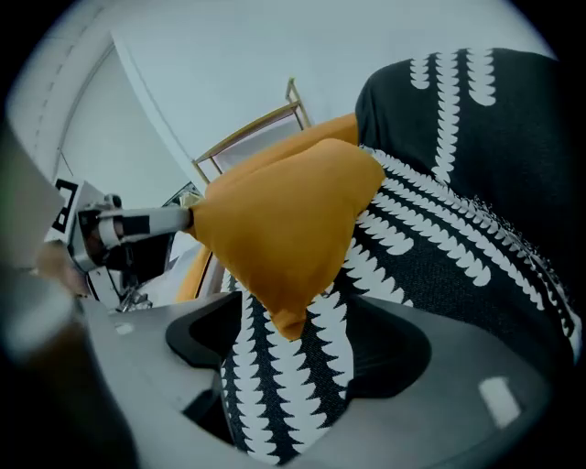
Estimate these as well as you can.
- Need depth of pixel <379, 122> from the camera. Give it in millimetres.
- about 285 mm
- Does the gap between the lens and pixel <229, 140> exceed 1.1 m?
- no
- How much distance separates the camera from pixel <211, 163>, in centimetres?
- about 88.8 cm
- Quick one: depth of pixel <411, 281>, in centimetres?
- about 13.5 cm
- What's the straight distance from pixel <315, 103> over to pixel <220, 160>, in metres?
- about 0.765 m
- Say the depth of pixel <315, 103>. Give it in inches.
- about 26.5 in
